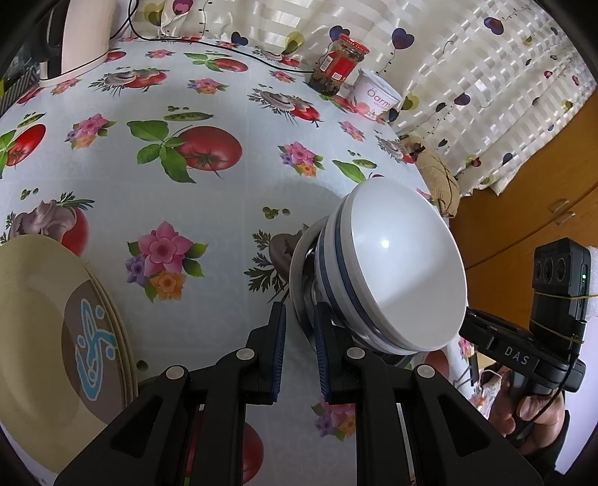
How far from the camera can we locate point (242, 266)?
164 millimetres

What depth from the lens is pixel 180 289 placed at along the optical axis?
13.6 centimetres

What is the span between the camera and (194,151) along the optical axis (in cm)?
18.5

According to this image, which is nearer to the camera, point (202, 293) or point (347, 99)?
point (202, 293)

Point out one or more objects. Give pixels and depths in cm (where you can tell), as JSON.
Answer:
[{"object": "steel bowl", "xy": [303, 262]}, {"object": "red-lidded jar", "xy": [338, 64], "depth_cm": 31.5}, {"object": "yogurt tub", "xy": [377, 99], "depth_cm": 37.3}]

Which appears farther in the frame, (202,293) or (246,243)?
(246,243)

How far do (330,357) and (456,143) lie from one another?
98.7cm

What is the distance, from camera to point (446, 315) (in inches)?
4.54

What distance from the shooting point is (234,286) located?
0.508 feet

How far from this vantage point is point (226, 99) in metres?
0.239

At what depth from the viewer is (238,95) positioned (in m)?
0.253

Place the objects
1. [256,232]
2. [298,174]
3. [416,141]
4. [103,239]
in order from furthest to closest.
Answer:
[416,141], [298,174], [256,232], [103,239]

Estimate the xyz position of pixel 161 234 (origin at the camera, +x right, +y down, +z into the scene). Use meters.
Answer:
(-0.097, -0.012, 0.143)

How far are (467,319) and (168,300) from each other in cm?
21.6

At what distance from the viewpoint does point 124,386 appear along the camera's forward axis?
0.074 meters

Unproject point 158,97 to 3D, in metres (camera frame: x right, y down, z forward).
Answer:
(-0.166, -0.185, 0.192)

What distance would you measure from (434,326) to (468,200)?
1.016m

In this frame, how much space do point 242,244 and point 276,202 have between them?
0.180ft
